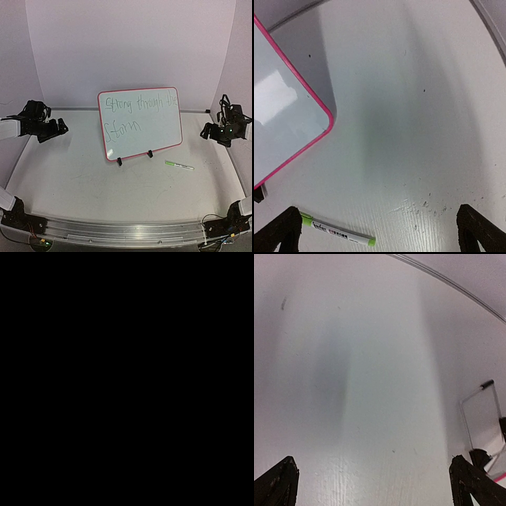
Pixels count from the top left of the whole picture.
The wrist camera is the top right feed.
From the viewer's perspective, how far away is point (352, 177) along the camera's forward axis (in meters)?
0.24

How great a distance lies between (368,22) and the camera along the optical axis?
0.28m

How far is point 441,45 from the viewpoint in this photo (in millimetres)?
234

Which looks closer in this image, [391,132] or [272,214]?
[391,132]

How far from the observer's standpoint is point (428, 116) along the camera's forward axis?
22.5cm

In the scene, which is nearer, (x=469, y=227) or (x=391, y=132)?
(x=469, y=227)

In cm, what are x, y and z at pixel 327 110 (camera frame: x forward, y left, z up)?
(23.8, 7.1, 2.2)

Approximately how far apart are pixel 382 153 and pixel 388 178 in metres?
0.04

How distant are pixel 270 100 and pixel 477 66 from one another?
0.28m

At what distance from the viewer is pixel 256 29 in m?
0.15

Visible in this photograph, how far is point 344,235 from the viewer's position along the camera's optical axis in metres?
0.23

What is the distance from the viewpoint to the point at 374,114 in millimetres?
243

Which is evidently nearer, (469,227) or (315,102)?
(469,227)

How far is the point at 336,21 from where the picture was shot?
297mm

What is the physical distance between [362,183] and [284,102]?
0.15m

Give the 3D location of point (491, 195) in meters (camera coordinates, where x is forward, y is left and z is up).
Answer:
(0.187, -0.141, -0.087)

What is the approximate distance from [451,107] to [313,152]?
207mm

